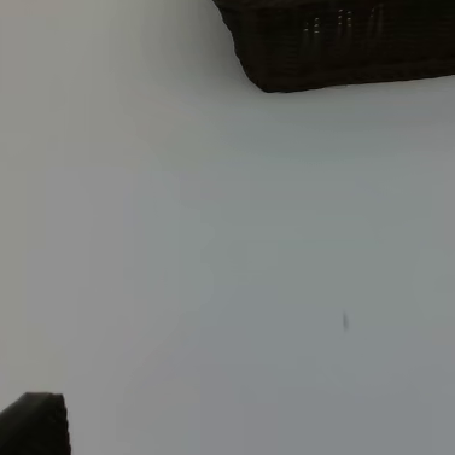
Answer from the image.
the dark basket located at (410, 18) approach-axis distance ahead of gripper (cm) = 40.1
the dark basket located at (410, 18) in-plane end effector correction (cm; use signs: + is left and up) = -8.3, +1.6
